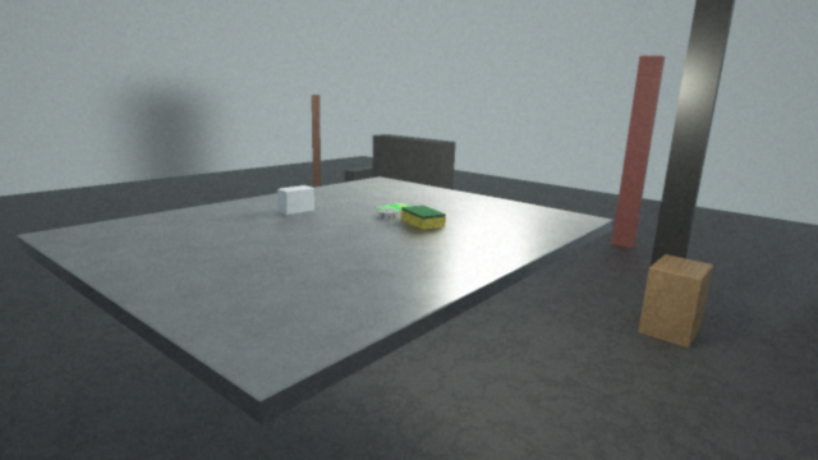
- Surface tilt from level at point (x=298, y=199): 90°
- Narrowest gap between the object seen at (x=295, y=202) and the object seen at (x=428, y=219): 22.1 cm
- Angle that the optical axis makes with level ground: 16°
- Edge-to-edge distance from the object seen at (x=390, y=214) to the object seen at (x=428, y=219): 1.8 cm
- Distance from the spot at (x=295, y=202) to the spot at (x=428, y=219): 32.4 cm
